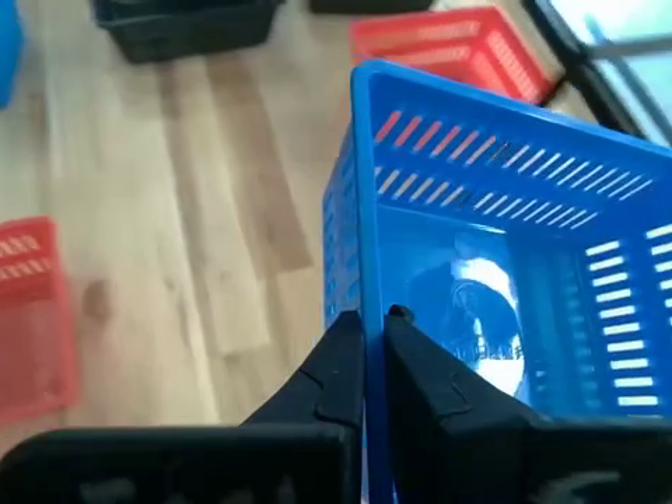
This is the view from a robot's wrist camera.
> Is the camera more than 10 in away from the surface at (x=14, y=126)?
Yes
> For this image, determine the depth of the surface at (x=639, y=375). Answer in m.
0.192 m
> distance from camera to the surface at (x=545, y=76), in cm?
39.9 cm
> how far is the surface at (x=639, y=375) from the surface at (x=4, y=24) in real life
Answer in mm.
475 mm
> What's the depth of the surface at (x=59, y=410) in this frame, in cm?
27.5 cm
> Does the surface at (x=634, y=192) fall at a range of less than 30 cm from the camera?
Yes
